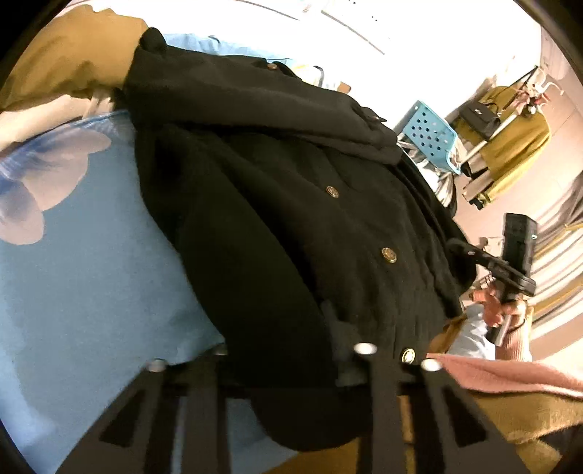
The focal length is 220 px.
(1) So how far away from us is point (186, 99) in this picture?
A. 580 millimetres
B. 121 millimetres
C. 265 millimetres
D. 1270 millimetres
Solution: B
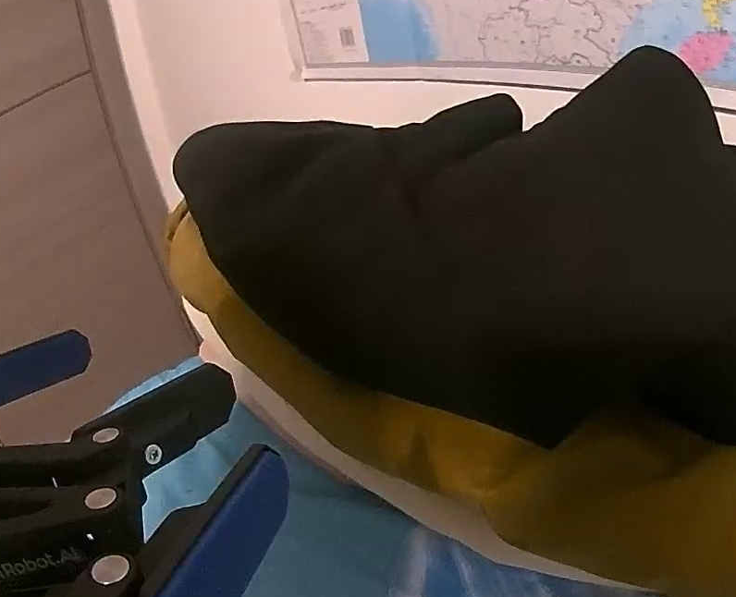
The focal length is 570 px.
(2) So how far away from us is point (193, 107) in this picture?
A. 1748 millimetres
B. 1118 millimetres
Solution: B
